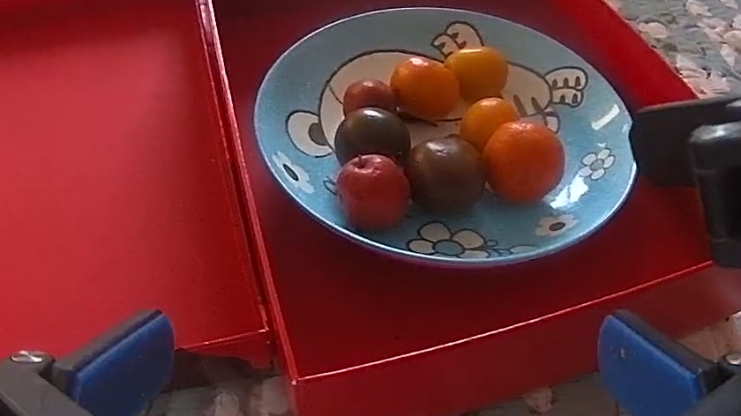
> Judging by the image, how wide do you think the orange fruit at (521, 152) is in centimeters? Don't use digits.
Four centimetres.
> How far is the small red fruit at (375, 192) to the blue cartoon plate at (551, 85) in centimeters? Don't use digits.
Sixteen centimetres.
